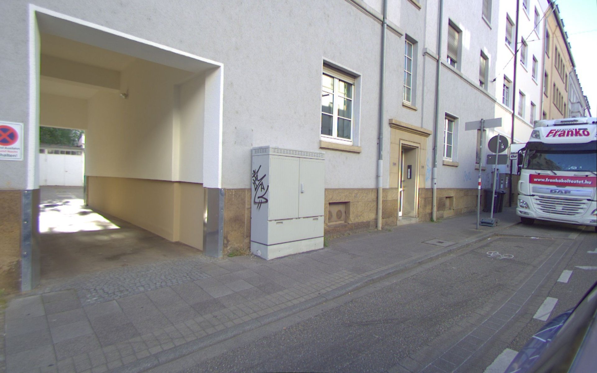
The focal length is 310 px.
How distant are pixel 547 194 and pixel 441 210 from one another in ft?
10.9

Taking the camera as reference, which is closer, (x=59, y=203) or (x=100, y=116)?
(x=100, y=116)

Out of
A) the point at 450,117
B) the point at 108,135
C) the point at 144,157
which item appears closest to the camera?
the point at 144,157

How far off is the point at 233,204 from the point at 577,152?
442 inches

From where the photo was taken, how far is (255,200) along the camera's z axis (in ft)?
17.8

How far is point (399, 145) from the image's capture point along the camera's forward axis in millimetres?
9033

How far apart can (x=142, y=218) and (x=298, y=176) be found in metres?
4.60

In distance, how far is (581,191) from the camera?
382 inches

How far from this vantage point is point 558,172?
33.2ft

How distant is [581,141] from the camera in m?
9.84

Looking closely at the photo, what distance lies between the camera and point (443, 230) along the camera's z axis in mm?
8528

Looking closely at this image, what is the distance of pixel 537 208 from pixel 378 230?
21.7 feet

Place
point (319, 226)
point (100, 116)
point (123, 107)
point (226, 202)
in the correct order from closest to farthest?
point (226, 202)
point (319, 226)
point (123, 107)
point (100, 116)

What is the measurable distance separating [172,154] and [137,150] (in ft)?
7.55

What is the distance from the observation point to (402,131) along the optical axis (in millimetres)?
9173

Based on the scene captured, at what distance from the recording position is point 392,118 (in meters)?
8.62

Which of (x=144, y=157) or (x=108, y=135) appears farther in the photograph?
(x=108, y=135)

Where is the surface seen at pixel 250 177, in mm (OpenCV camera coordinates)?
(-788, -90, 5537)

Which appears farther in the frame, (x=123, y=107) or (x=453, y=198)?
(x=453, y=198)

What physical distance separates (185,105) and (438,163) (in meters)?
8.92

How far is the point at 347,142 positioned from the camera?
772 cm

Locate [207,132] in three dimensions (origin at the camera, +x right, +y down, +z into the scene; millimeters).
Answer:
(-1485, -833, 5261)

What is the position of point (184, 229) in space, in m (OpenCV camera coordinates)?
(-2.21, 0.91, 6.21)
